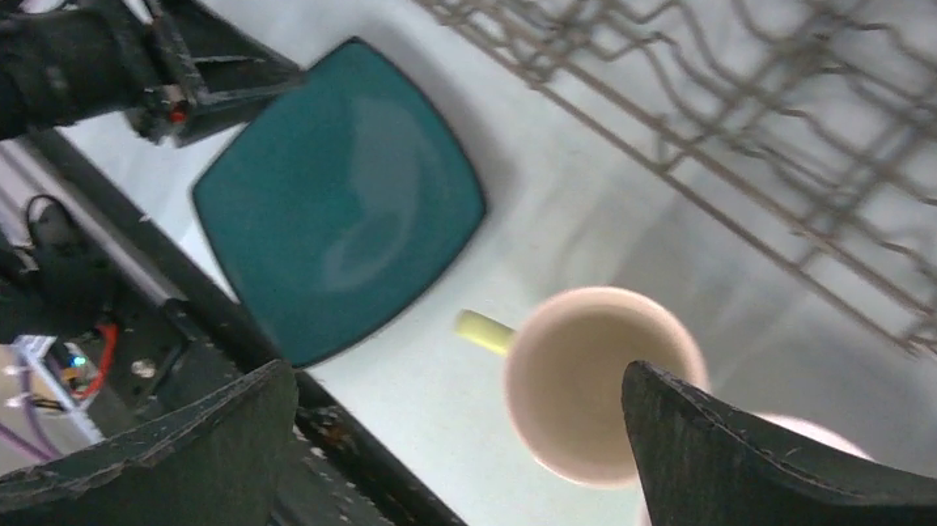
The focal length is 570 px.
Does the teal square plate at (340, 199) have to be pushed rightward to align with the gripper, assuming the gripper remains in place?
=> Yes
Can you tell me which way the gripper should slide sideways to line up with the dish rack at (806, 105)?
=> Right
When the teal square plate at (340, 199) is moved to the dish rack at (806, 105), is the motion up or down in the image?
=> Up
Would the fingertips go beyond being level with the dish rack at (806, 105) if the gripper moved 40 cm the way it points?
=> Yes
